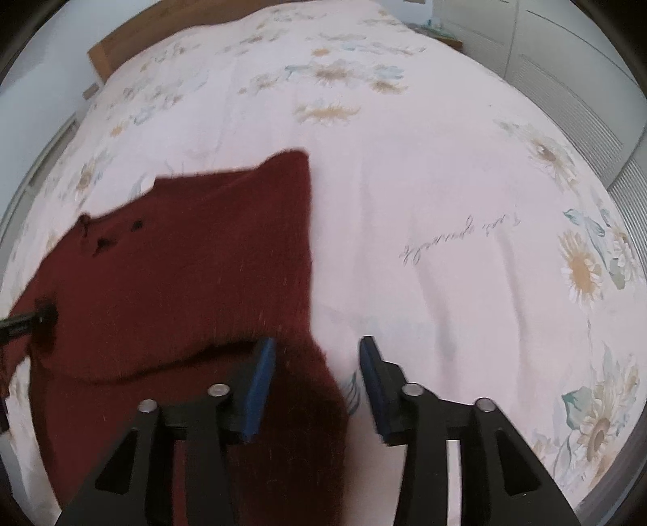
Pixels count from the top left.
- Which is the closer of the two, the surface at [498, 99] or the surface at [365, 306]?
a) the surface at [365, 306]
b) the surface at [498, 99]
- a
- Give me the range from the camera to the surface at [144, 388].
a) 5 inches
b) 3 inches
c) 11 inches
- a
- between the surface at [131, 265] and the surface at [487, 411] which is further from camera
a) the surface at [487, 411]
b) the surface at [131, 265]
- b
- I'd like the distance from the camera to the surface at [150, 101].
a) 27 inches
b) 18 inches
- b
